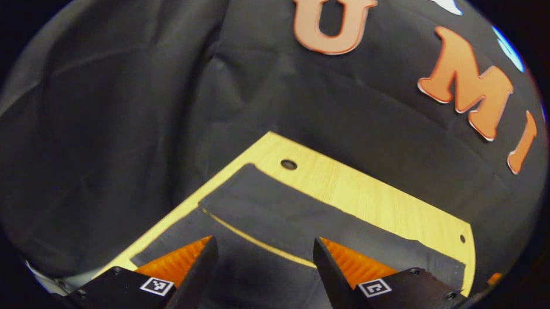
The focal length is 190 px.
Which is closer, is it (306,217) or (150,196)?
(306,217)

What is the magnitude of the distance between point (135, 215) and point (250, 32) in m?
0.98

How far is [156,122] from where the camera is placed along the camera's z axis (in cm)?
56.2

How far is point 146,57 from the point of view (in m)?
0.41

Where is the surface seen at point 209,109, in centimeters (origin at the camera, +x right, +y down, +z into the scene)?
(-27.1, -21.4, 72.6)

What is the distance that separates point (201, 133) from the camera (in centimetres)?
74.7

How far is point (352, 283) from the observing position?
0.07 metres

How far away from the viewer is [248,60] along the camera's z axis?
0.64m

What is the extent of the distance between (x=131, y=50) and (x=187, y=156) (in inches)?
21.28

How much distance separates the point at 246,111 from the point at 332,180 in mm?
474

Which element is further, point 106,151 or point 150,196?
point 150,196

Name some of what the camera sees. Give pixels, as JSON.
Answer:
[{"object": "wooden table", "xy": [378, 192]}]

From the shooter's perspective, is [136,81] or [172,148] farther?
[172,148]

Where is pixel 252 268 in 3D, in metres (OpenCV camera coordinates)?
(-0.032, 0.190, 0.227)

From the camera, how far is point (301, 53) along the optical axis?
0.55 m

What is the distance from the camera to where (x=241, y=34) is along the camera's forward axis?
59.1cm

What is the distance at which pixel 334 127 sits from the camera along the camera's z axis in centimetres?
61.9

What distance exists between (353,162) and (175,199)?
788mm
